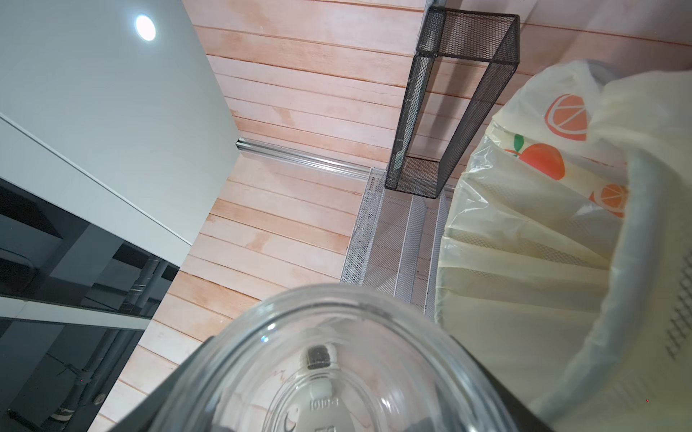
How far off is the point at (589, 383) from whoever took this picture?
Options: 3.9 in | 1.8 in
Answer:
3.9 in
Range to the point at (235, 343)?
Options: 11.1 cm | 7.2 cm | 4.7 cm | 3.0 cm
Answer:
7.2 cm
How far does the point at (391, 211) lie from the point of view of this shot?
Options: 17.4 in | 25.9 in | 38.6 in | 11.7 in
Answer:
25.9 in
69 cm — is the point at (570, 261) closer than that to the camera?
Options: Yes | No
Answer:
Yes
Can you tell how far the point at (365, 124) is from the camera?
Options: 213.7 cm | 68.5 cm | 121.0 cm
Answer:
68.5 cm
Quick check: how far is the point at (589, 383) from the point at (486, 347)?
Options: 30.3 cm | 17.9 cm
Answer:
17.9 cm
